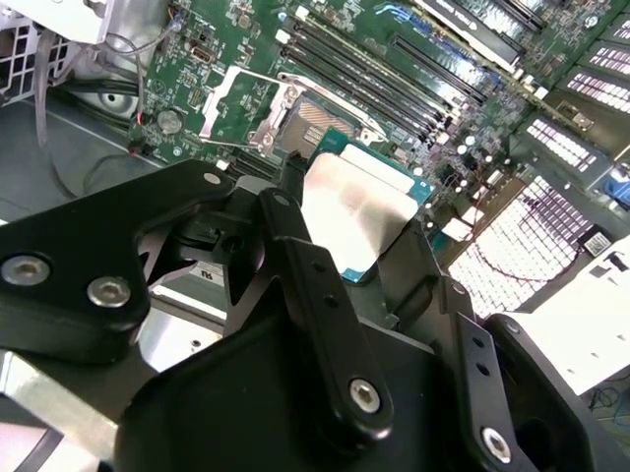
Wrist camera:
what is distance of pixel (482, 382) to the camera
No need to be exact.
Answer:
83 mm.
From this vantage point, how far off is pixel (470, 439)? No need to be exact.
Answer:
69 mm.
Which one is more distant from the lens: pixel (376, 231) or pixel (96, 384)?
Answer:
Pixel (376, 231).
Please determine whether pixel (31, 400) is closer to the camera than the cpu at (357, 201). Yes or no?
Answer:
Yes.
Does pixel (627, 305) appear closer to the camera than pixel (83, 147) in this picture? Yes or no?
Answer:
No.
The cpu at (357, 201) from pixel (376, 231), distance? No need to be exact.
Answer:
14 mm.
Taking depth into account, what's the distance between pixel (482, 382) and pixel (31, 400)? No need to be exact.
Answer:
85 mm.
